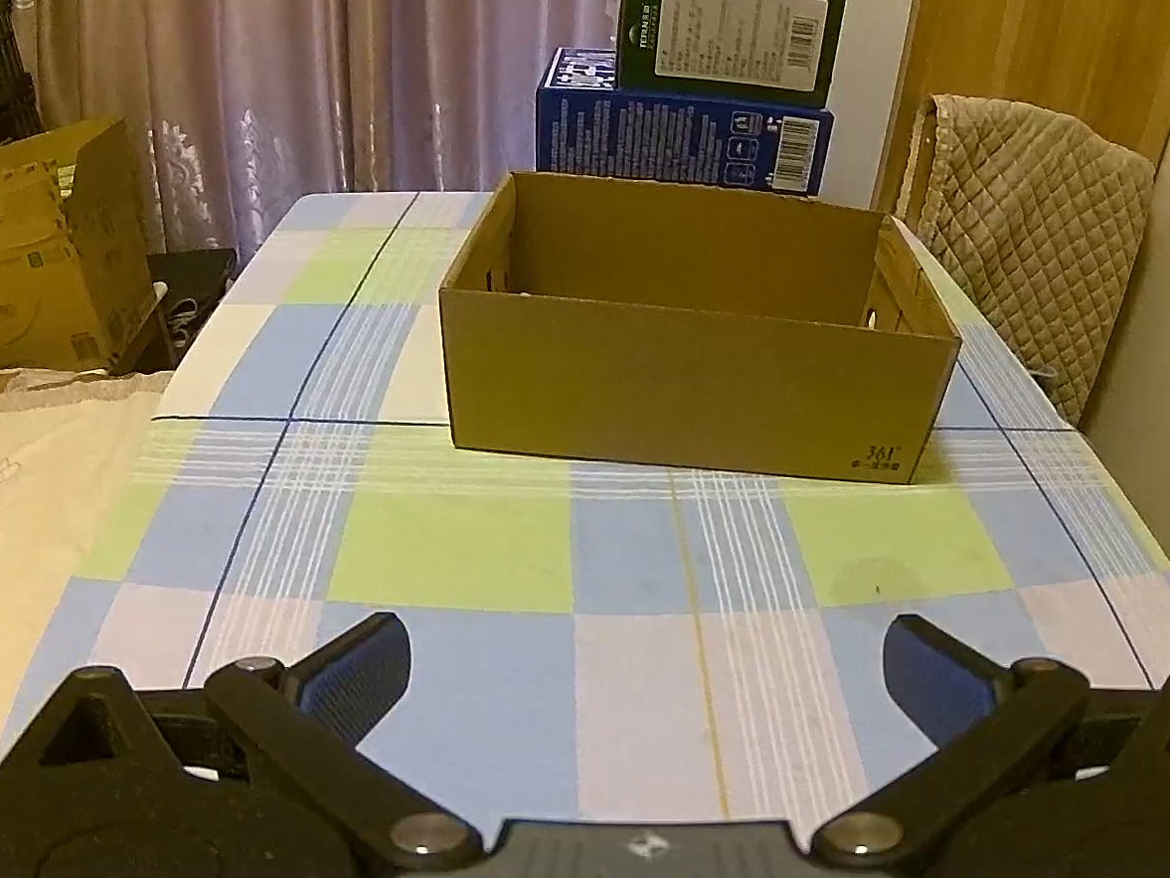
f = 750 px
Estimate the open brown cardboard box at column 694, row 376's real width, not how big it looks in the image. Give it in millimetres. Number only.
332
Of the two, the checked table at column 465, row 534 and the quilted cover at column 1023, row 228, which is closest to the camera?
checked table
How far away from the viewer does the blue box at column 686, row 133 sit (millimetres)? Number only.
658
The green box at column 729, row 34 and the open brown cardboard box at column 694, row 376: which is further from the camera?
green box
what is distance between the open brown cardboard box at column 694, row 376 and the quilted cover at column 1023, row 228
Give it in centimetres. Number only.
70.6
